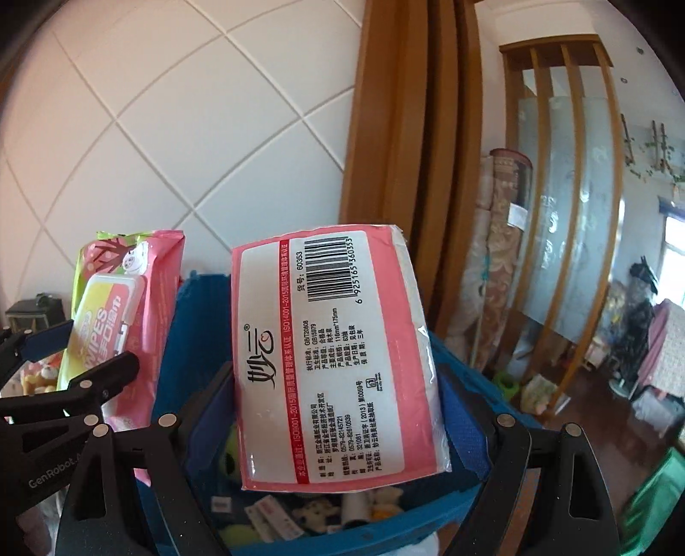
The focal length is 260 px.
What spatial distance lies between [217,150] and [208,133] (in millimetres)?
60

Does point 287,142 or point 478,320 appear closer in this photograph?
point 287,142

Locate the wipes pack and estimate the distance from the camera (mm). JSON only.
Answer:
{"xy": [124, 325], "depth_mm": 113}

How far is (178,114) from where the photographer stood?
0.51 meters

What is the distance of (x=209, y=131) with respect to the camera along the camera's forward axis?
0.57 meters

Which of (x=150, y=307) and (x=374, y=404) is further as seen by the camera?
(x=150, y=307)

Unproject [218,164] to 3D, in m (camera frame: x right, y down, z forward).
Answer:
(-0.327, -0.352, 0.617)

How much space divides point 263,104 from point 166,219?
16.74 inches

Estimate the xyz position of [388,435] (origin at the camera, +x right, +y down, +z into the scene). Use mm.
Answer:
(18, 51, 83)

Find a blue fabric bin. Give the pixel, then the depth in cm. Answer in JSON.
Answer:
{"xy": [194, 314], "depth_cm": 46.2}

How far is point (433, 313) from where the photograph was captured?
0.93 metres

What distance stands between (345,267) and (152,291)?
114 millimetres

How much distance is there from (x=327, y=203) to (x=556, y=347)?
148.5cm

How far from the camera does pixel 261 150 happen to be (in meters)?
0.65

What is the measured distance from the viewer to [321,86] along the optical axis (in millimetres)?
624

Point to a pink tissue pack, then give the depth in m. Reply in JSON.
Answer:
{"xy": [334, 364], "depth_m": 0.093}

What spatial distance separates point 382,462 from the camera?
79 mm

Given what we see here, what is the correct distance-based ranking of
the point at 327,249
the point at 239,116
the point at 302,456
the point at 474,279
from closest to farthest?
the point at 302,456, the point at 327,249, the point at 239,116, the point at 474,279

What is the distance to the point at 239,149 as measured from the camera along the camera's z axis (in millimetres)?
623

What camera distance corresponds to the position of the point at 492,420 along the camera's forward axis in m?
0.07
